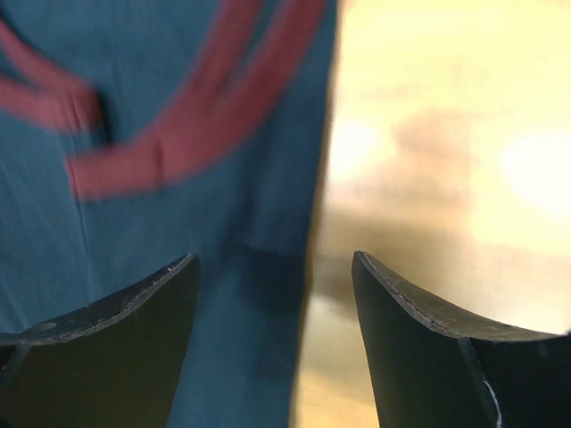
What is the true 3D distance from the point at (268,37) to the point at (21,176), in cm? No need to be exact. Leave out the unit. 18
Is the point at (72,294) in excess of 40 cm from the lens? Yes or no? No
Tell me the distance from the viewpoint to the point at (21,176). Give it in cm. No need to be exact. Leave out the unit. 22
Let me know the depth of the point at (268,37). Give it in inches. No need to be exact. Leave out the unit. 6
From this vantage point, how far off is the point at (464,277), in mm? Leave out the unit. 145
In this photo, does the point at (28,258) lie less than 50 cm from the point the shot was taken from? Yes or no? Yes
